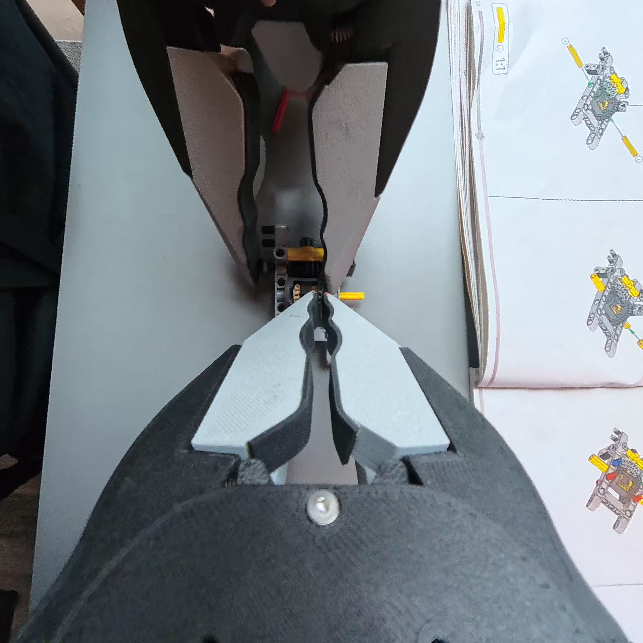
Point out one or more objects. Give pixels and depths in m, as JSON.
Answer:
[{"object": "open instruction booklet", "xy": [556, 243], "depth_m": 0.169}]

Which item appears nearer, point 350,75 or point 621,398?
point 350,75

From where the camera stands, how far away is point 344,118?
94 mm

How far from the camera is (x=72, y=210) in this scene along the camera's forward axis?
0.590 ft

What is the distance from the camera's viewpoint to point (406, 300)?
17.8cm

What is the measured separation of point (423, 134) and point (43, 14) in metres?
1.462

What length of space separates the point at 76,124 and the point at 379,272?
22.5cm

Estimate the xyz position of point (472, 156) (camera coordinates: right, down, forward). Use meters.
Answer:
(0.096, -0.105, 0.172)

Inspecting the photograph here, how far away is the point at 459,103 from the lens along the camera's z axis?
0.180 m

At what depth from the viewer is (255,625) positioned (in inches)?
1.47

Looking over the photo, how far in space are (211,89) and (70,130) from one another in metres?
0.168

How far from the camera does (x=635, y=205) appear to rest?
0.173 metres

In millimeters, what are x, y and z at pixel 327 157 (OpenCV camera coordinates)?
(2, -62, 103)

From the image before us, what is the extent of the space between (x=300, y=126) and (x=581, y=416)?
26.2 cm

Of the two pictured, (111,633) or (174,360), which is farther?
(174,360)

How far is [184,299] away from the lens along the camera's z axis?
17.9 cm

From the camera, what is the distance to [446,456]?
0.063 meters

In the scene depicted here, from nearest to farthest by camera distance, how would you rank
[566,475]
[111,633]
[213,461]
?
[111,633], [213,461], [566,475]
